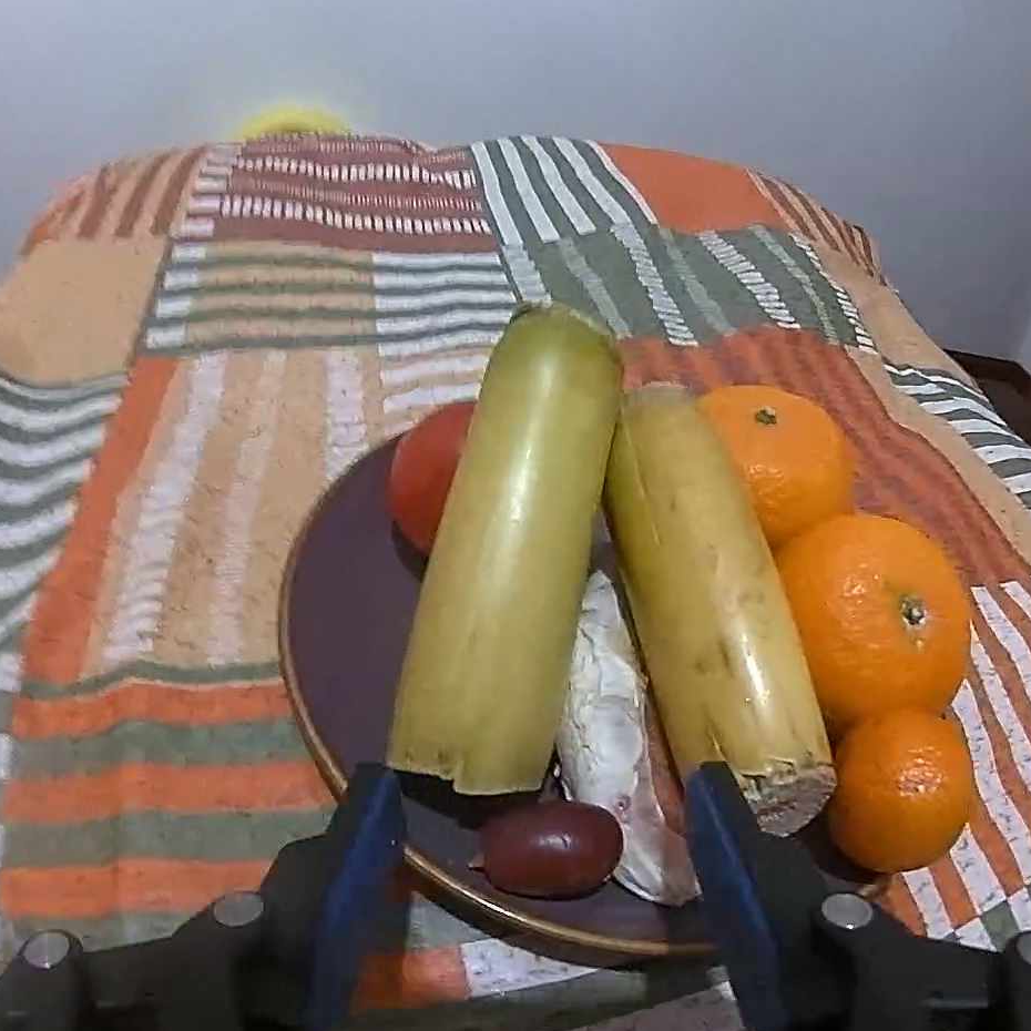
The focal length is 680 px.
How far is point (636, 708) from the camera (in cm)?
14.8
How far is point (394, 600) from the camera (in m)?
0.183
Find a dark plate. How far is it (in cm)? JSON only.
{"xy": [350, 589], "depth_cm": 17.6}
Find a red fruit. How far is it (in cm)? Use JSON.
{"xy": [424, 463], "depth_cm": 17.2}
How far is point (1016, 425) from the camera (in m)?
1.575
